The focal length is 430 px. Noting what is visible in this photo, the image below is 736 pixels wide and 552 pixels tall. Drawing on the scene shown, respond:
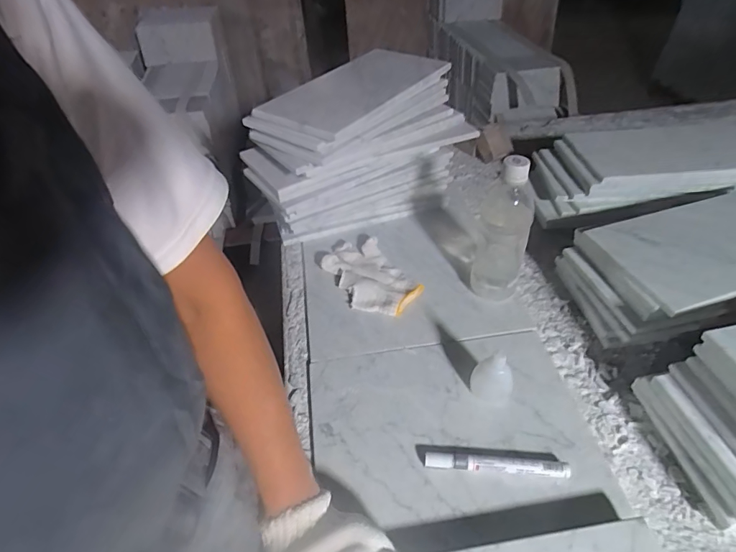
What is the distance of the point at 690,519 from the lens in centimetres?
42.4

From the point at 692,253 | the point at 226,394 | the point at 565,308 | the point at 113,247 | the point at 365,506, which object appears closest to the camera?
the point at 113,247

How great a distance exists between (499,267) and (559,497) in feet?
0.946

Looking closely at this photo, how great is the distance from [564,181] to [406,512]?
1.884ft

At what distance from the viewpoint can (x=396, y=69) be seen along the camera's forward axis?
0.706 metres

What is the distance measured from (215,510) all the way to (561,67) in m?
1.870

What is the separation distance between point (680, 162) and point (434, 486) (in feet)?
2.163

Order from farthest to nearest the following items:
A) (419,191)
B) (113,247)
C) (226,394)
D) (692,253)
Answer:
(419,191)
(692,253)
(226,394)
(113,247)

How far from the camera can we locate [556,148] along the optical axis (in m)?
0.778

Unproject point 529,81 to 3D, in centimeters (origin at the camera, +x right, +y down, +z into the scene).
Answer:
(62.5, -75.3, 167.3)

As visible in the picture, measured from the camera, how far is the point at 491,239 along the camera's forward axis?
55.9 cm

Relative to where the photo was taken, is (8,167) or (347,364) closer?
(8,167)

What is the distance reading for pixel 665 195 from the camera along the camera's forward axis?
698 mm

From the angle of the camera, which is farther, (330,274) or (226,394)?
(330,274)

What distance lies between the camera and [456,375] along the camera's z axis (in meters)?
0.535

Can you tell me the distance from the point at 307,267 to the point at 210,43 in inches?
72.24

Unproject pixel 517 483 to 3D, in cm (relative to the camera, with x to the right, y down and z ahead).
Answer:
(15.3, 21.1, 44.1)

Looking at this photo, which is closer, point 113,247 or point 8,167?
point 8,167

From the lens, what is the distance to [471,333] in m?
0.580

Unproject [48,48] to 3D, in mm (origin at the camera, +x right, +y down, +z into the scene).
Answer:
(-138, -98, 187)

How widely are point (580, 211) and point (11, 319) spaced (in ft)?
2.400

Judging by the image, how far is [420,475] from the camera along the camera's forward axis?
1.481ft

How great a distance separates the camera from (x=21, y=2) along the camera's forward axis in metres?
0.177
